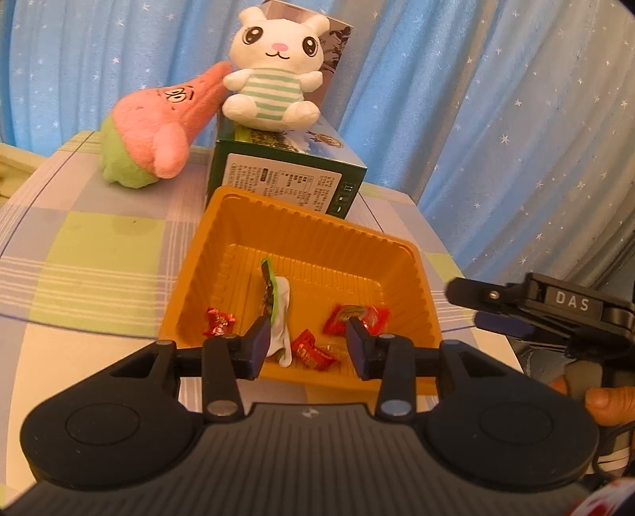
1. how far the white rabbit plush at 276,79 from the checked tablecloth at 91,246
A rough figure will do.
12 inches.
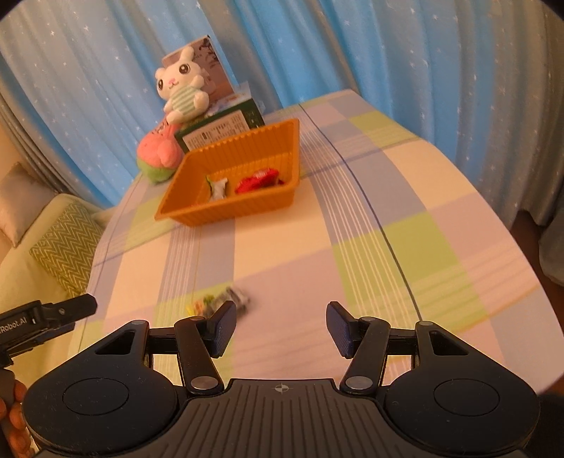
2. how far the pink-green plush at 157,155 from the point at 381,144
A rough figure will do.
22 inches.
